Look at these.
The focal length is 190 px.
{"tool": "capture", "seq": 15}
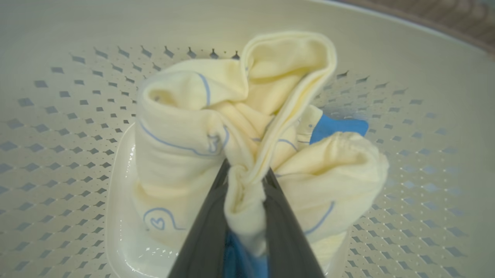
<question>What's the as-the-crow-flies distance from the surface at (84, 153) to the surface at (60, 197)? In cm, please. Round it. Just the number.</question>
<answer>4</answer>
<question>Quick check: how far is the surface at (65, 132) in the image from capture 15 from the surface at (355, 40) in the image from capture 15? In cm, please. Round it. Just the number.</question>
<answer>21</answer>
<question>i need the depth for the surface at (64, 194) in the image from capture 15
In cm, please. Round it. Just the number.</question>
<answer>16</answer>
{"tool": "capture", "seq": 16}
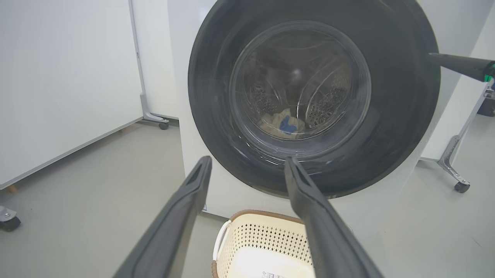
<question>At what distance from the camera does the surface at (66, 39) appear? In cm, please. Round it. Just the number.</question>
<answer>81</answer>
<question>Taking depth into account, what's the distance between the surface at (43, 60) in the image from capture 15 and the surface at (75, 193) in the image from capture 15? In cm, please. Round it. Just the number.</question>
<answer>12</answer>
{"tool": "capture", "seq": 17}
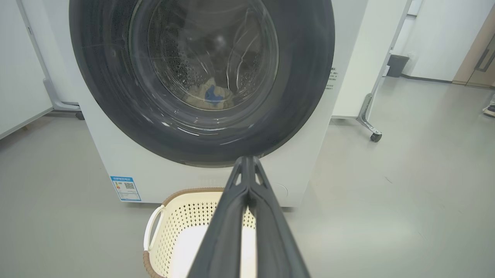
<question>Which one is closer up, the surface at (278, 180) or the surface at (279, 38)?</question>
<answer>surface at (279, 38)</answer>
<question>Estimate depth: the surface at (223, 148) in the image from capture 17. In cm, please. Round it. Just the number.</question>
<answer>45</answer>
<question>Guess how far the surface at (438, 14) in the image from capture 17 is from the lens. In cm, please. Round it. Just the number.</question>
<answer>260</answer>
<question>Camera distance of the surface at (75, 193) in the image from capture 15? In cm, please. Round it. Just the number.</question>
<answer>16</answer>
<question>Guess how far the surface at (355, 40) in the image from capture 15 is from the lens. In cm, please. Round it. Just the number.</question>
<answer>9</answer>
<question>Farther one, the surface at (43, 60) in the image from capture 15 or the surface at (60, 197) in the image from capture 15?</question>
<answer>surface at (60, 197) in the image from capture 15</answer>
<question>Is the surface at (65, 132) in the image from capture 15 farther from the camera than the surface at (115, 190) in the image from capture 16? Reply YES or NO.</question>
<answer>NO</answer>
